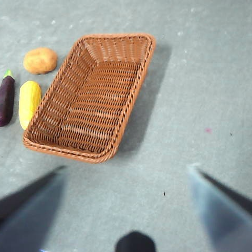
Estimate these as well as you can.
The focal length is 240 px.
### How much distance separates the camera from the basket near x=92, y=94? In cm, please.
51.3

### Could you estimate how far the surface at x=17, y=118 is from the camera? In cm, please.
55.9

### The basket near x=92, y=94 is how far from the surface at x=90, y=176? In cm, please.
18.0

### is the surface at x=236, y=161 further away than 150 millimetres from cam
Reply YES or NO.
YES.

